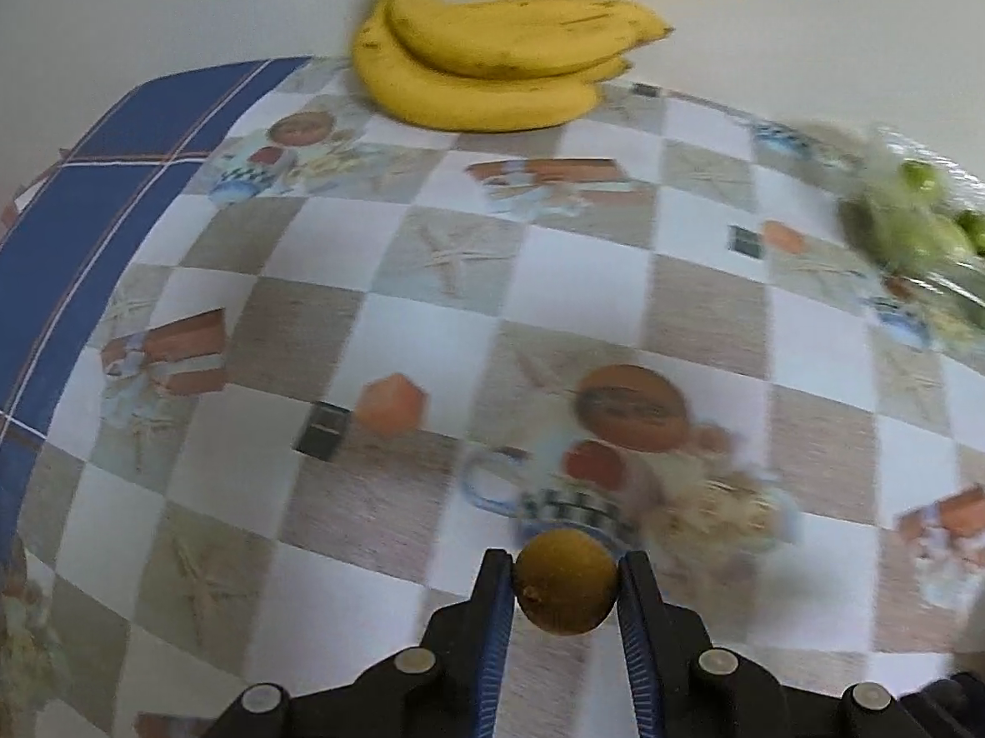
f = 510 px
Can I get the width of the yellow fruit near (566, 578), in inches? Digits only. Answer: 0.9
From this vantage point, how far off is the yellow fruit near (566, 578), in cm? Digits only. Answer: 10.7
